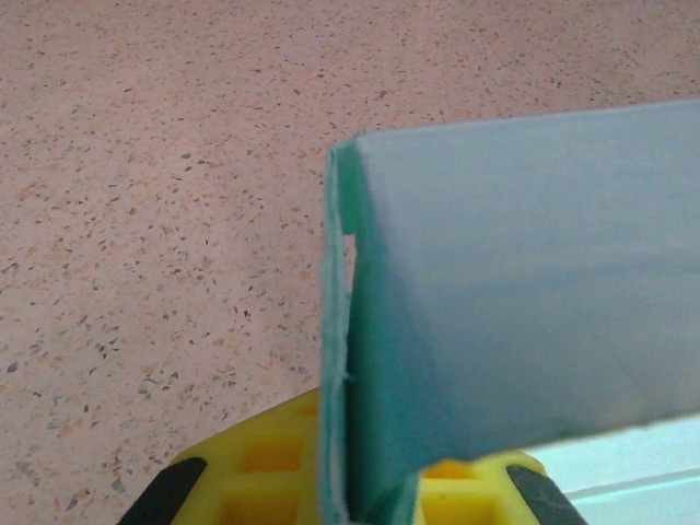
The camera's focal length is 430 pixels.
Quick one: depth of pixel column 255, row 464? 2.7 in
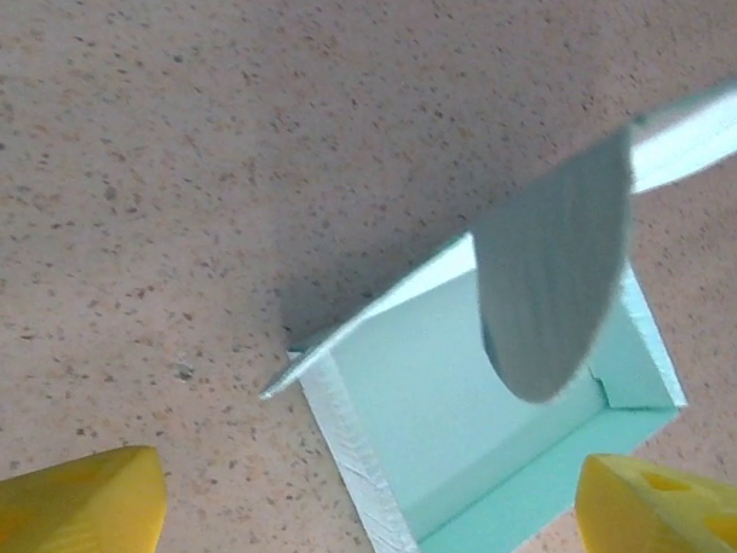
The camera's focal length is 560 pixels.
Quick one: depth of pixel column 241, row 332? 8.6 in
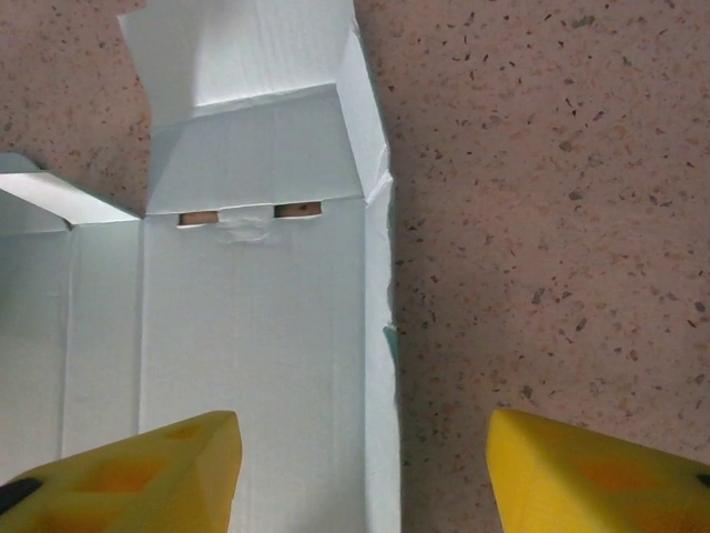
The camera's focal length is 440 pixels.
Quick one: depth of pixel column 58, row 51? 8.1 in
